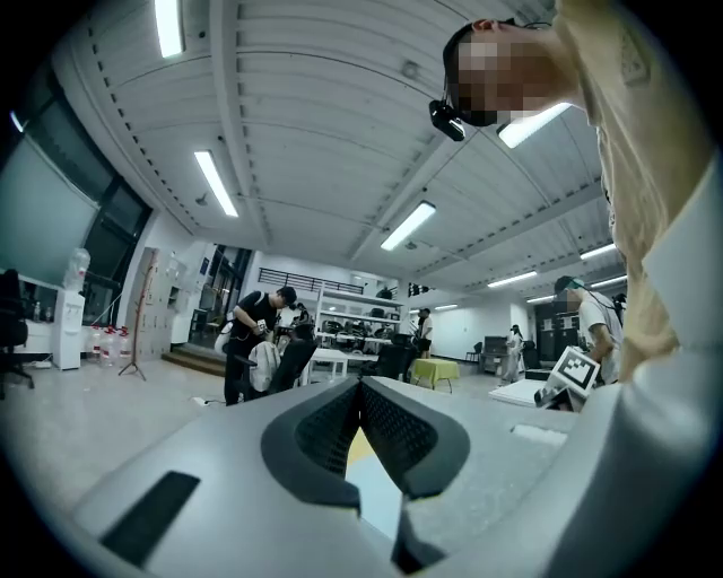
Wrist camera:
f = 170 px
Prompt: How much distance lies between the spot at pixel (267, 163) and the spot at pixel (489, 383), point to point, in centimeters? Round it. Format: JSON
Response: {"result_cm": 662}

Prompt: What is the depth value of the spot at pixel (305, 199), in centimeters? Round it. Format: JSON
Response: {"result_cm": 247}

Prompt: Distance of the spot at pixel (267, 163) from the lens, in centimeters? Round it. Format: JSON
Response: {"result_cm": 177}

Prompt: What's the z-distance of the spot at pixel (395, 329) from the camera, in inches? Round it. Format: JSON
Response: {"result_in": 167}

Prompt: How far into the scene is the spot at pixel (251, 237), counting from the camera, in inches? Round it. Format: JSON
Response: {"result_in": 142}

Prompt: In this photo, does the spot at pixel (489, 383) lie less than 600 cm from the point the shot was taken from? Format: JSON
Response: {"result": true}

